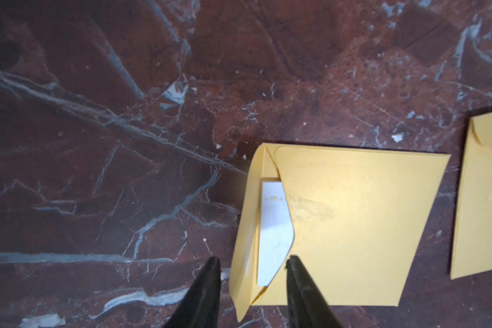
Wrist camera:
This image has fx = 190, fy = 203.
The separation between the fingertips and the white card measures 2.9cm.
To face the yellow envelope at (361, 196) head-on, the hand should translate 6.6cm to the right and 1.6cm up.
Ignoring sideways offset, the yellow envelope at (361, 196) is ahead of the fingertips along the approach axis by 3.1cm.
